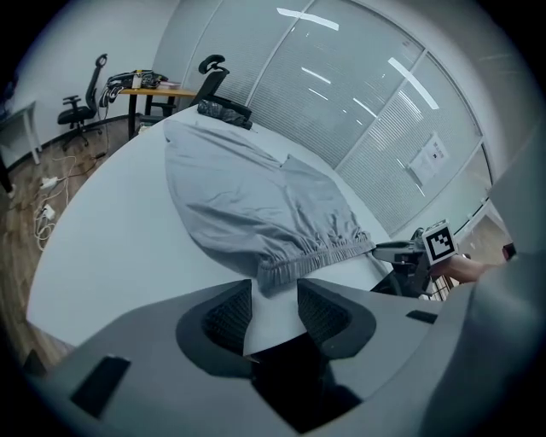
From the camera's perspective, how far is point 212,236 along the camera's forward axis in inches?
5.27

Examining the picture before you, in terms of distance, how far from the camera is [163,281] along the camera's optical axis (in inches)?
3.21

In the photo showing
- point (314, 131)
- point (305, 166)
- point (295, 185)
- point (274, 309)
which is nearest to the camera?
point (274, 309)

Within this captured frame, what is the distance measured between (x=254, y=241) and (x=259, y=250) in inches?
0.57

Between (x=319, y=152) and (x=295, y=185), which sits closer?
(x=295, y=185)

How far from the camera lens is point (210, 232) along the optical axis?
0.137m

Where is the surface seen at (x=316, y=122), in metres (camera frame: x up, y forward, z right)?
(0.845, 0.957, 0.378)

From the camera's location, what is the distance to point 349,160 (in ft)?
3.418

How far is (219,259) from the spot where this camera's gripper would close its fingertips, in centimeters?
6.6

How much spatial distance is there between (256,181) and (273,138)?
0.510 metres

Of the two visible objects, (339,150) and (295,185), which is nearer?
(295,185)

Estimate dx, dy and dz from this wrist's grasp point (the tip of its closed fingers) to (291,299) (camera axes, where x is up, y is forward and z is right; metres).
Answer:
(-0.037, 0.019, 0.011)

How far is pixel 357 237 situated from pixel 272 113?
1.289 metres

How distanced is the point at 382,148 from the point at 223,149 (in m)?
1.322

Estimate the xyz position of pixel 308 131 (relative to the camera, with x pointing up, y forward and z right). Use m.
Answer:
(0.784, 1.026, 0.311)

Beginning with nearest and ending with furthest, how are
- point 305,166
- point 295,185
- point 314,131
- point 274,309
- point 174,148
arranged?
point 274,309 < point 174,148 < point 295,185 < point 305,166 < point 314,131

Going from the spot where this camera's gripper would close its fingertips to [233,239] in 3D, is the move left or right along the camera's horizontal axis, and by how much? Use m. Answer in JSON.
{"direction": "left", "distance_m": 0.055}

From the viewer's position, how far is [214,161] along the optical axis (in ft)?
0.742

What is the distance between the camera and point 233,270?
0.123 meters

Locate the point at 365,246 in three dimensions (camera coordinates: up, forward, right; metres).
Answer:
(-0.069, 0.274, 0.224)

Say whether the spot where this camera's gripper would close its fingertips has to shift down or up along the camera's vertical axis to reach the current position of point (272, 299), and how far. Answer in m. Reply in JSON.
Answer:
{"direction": "down", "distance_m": 0.030}

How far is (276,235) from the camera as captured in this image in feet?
0.564

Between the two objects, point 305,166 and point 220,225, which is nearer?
point 220,225

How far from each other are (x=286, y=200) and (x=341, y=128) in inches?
44.98

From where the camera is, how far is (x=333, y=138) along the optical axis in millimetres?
989

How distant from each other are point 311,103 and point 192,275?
4.462 ft

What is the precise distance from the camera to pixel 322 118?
36.19 inches
